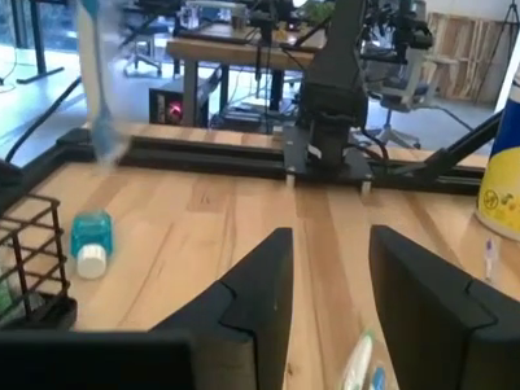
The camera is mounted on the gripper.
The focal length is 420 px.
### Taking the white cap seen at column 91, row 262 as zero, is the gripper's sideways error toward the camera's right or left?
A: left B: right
B: right

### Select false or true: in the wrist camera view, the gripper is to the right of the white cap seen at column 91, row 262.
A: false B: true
B: true

